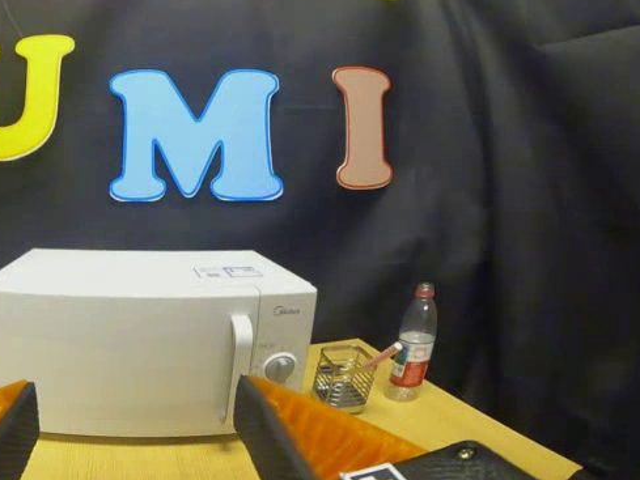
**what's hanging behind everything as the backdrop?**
dark fabric with colored letters on it

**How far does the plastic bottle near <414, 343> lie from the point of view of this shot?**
about 0.637 metres

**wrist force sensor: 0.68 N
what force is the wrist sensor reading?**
The wrist force sensor reads 0.68 N.

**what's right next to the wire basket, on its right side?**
a clear plastic bottle

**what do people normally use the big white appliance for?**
heating up food

